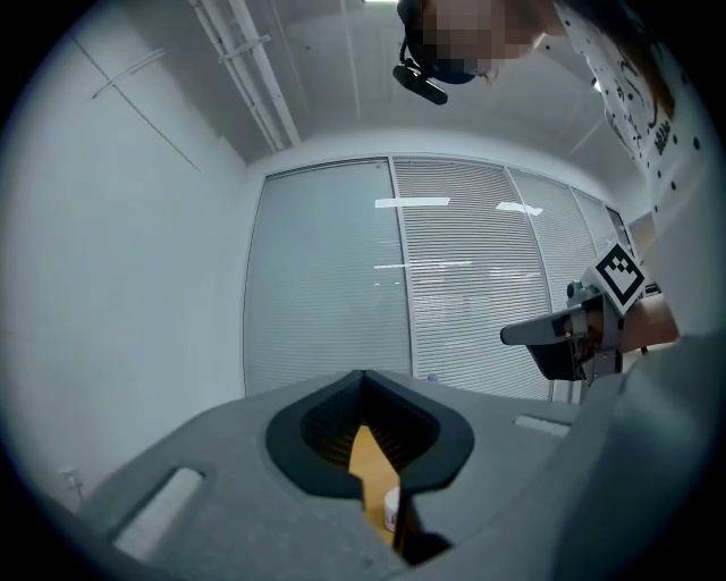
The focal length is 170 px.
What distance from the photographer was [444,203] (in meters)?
1.093

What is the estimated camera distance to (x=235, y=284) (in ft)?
3.445

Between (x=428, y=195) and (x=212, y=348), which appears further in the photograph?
(x=428, y=195)

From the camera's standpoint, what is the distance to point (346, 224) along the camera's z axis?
1.113 meters

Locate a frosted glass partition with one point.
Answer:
[322,283]

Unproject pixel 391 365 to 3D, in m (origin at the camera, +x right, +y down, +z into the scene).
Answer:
(0.175, 0.440, 0.909)

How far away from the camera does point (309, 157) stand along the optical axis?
128.0 cm

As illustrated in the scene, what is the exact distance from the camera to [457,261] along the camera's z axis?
99.7cm

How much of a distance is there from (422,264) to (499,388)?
93.9 cm

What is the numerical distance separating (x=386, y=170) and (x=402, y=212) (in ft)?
1.445

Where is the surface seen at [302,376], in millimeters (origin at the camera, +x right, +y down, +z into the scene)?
(-353, 530, 933)

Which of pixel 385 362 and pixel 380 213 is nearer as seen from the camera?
pixel 385 362

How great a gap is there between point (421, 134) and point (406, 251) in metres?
1.322

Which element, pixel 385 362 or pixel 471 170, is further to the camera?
pixel 471 170

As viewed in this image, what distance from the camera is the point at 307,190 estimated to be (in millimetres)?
1208

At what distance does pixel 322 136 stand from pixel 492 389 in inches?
98.47

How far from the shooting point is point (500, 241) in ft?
3.279

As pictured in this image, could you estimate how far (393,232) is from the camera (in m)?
1.076
